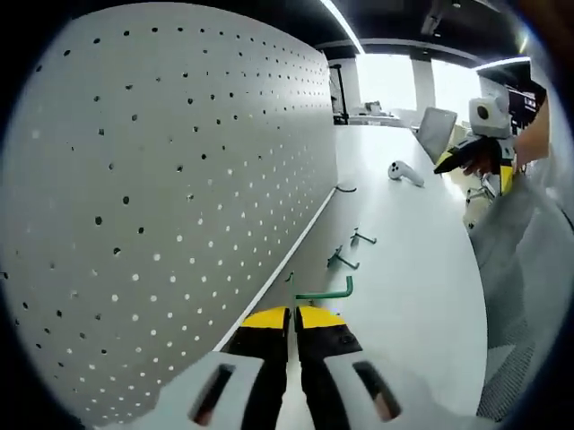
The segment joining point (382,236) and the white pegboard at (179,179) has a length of 33.3 centimetres.
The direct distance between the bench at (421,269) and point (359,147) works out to 80.1 centimetres.
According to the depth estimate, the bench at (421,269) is 24.3 centimetres from the camera.
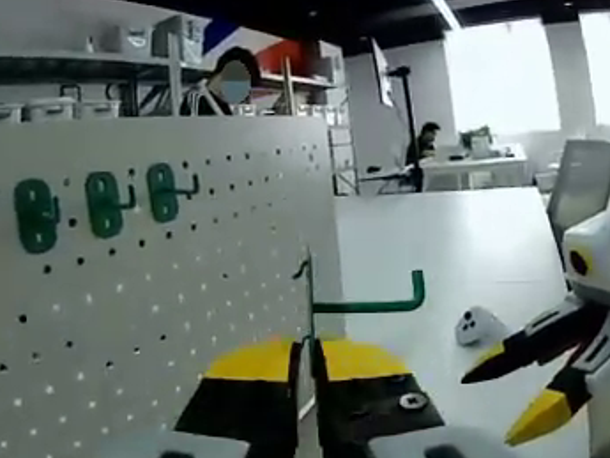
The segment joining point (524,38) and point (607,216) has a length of 587.9 centimetres.
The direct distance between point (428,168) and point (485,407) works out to 320.9 centimetres.
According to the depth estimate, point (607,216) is 21.6 centimetres from the camera.
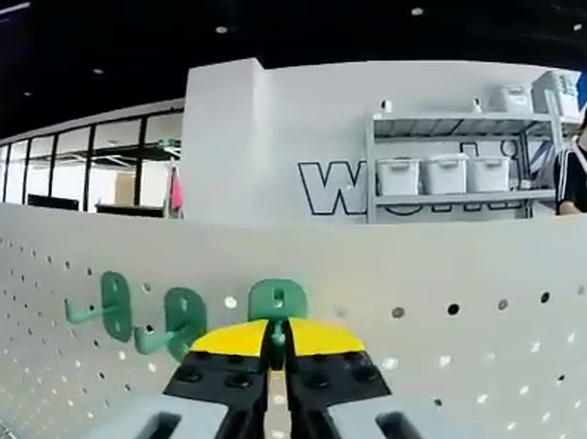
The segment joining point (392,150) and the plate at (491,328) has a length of 256.8 centimetres.
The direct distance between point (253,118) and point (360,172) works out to 102.3 centimetres.
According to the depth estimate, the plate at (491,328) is 12.0 centimetres from the camera.
